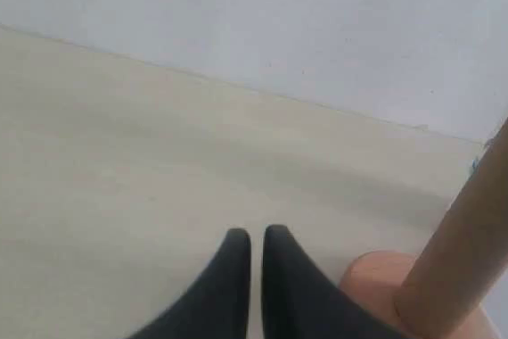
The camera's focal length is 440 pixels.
Query: How far past the fingertips, in the pointing direction, is the tube at (481, 226)?
Result: 0.132 meters forward.
Query: is the tube at (481, 226) left of the jaws
Result: No.
